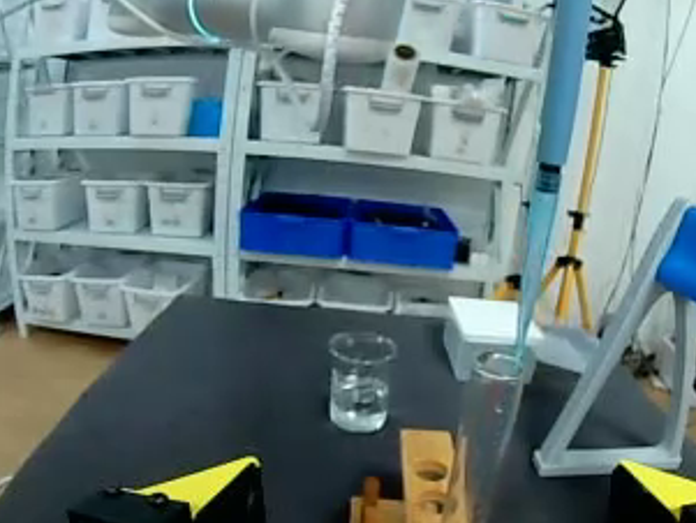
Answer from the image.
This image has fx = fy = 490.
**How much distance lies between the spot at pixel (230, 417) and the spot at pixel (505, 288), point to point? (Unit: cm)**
Roughly 156 cm.

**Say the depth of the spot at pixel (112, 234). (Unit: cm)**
Roughly 197 cm from the viewpoint.

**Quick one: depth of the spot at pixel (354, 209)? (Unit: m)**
It's roughly 2.29 m from the lens.

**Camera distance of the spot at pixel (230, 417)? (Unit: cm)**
Maybe 47 cm.

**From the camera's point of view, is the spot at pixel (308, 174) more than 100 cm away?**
yes

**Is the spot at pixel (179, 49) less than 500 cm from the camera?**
yes

